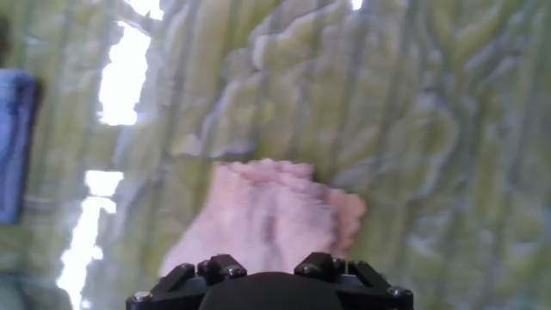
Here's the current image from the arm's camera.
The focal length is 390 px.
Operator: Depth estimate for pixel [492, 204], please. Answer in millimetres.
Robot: 349 mm.
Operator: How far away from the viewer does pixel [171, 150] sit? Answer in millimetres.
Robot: 370 mm.
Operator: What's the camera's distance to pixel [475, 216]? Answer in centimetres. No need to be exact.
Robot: 35 cm.
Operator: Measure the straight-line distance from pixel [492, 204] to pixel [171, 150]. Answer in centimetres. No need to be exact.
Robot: 30 cm.
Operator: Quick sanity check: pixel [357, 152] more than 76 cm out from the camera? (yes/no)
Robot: No.
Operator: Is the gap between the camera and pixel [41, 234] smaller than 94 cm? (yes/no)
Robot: Yes.
